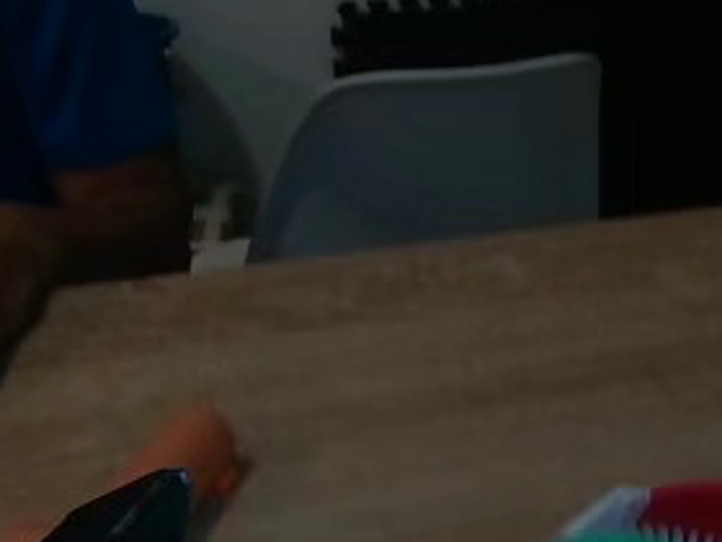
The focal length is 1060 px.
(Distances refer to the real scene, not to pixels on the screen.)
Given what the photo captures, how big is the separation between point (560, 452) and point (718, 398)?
0.084 meters

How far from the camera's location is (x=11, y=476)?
0.432m

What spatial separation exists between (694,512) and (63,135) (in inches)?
21.21

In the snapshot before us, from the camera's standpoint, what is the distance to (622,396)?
18.15 inches

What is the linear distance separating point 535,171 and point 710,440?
48.9cm

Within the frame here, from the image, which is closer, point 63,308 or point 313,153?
point 63,308

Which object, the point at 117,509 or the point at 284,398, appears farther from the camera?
the point at 284,398

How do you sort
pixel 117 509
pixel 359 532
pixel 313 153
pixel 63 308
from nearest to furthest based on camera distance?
1. pixel 117 509
2. pixel 359 532
3. pixel 63 308
4. pixel 313 153

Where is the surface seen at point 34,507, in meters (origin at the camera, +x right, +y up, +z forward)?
(-0.128, -0.093, 0.412)

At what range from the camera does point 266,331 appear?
1.735 feet

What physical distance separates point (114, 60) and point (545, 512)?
0.465 metres

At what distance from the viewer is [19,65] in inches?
27.86

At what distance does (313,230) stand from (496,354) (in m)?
0.404

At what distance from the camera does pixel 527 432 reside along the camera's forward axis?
1.445ft

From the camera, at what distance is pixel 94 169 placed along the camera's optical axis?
72.5 centimetres

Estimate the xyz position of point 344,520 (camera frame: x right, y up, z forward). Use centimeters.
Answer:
(-0.6, -9.6, 39.4)

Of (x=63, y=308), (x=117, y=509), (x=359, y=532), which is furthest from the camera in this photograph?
(x=63, y=308)

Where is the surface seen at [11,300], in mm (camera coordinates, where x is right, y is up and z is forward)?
(-172, -16, 531)

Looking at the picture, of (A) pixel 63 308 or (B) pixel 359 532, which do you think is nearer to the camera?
(B) pixel 359 532

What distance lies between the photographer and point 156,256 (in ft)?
2.443

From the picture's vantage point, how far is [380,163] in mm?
862

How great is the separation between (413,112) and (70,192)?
10.73 inches

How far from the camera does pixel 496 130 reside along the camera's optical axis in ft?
2.837
